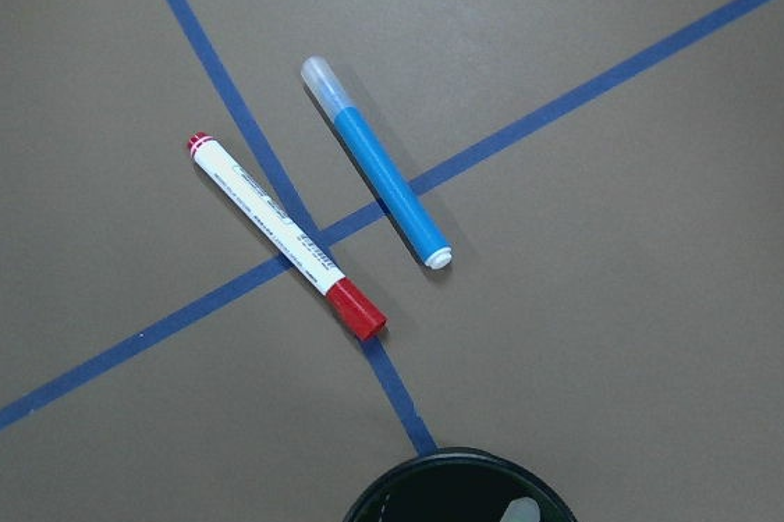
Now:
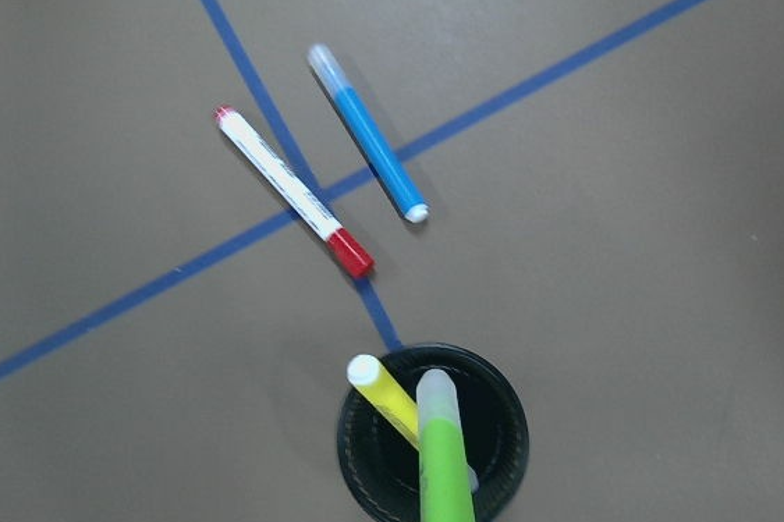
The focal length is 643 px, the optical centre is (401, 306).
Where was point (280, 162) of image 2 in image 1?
[268, 199]
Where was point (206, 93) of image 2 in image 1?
[178, 120]
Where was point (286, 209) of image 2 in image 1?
[275, 256]
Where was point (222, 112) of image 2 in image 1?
[196, 141]
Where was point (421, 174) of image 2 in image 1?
[442, 210]
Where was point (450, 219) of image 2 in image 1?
[479, 263]
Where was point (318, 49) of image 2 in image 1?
[313, 63]
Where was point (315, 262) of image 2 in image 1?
[312, 320]
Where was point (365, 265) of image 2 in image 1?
[375, 324]
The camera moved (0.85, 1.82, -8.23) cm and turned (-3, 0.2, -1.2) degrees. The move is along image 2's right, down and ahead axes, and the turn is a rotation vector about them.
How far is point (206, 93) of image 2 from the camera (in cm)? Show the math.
Match in image 1: (178, 120)
Lens distortion: small
Corrected for the turn = (178, 120) rotated by (3, -0.2, 1.2) degrees = (176, 78)
Shift in x = 176 - 206 = -30 px
Pixels from centre = 176 - 401 = -225 px
Depth = (focal length · move right - pixels from centre · move ahead) / shift = (643 · 0.85 - (-225) · (-8.23)) / (-30) = (546.55 - 1851.75) / (-30) = -1305.2 / (-30) = 43.5 cm
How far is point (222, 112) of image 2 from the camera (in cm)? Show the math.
Match in image 1: (196, 141)
Lens distortion: small
Corrected for the turn = (196, 141) rotated by (3, -0.2, 1.2) degrees = (194, 100)
Shift in x = 194 - 222 = -28 px
Pixels from centre = 194 - 401 = -207 px
Depth = (focal length · move right - pixels from centre · move ahead) / shift = (643 · 0.85 - (-207) · (-8.23)) / (-28) = (546.55 - 1703.61) / (-28) = -1157.06 / (-28) = 41.3 cm
